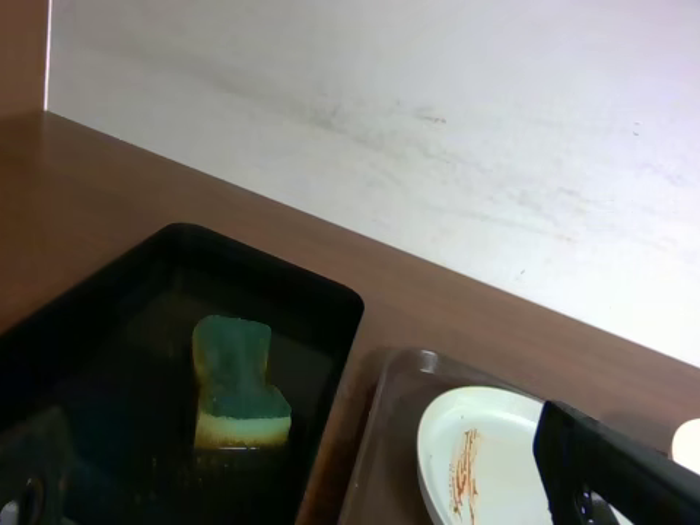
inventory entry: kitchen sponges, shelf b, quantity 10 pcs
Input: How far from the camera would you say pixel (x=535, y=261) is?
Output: 0.621m
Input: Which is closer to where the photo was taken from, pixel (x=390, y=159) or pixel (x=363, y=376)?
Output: pixel (x=363, y=376)
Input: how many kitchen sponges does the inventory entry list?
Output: the entry lists 10 pcs of kitchen sponges.
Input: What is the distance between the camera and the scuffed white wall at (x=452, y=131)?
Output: 0.577m
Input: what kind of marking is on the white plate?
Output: reddish-brown streaks
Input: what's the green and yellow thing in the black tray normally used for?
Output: scrubbing dishes
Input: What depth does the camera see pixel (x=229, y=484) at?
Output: 0.261m
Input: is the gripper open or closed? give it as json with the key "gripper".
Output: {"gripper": "open"}
